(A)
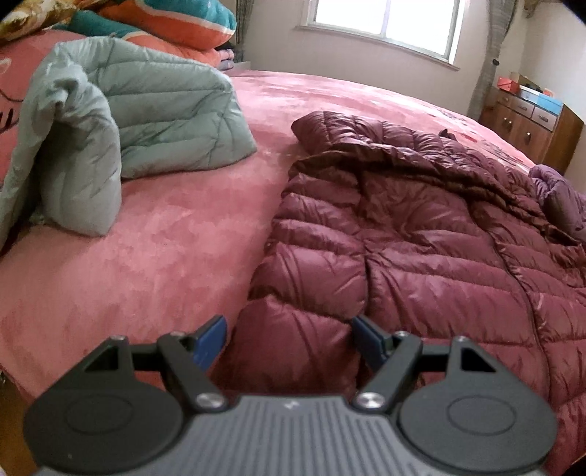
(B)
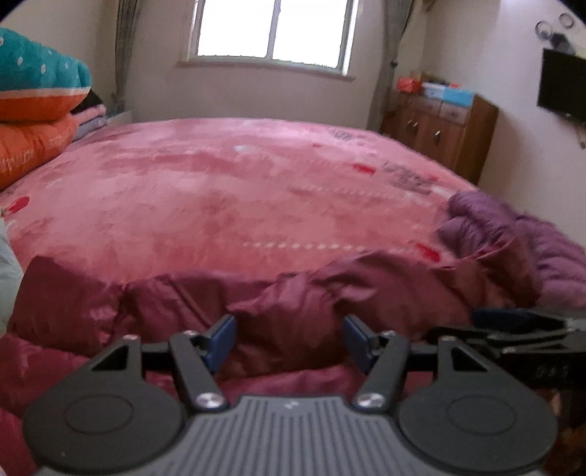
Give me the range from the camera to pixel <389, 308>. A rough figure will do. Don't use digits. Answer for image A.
Sixteen centimetres.
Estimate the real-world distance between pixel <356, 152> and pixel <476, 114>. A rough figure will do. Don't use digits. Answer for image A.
Two hundred fifty-eight centimetres.
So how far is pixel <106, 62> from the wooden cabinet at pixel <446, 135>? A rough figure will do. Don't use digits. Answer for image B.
Two hundred sixty-six centimetres.
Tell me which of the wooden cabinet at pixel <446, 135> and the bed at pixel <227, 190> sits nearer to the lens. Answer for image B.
The bed.
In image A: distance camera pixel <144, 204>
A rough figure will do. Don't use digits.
Twenty-seven centimetres.
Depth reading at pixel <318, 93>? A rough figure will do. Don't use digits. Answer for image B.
Two hundred three centimetres.
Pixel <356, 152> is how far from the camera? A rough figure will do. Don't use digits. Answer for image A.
Twenty-eight centimetres.
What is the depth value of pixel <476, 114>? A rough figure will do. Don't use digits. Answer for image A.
One hundred eighty-five centimetres.
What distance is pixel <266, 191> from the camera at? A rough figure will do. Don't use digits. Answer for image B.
Forty-eight centimetres.
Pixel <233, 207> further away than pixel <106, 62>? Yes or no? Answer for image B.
No.
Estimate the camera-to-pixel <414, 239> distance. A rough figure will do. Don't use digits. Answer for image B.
Forty-one centimetres.
